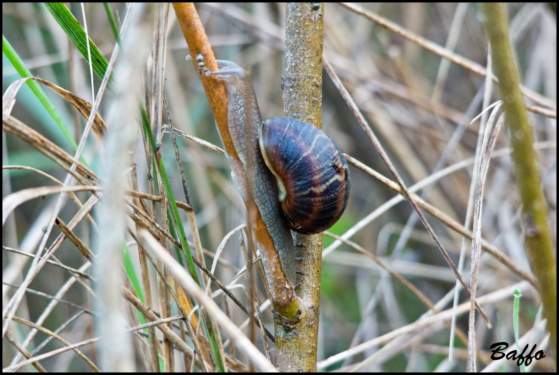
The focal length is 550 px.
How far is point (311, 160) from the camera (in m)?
0.144
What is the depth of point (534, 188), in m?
0.103
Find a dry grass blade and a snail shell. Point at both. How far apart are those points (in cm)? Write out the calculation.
Dry grass blade: at (398, 177), depth ~ 14.5 cm
Snail shell: at (305, 173), depth ~ 14.6 cm
Offset in the image plane ~ 2.4 cm
Depth offset = 14.6 - 14.5 = 0.1 cm
Total distance = sqrt(offset in the image plane**2 + depth offset**2) = sqrt(2.4**2 + 0.1**2) = 2.4 cm
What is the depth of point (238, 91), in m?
0.136
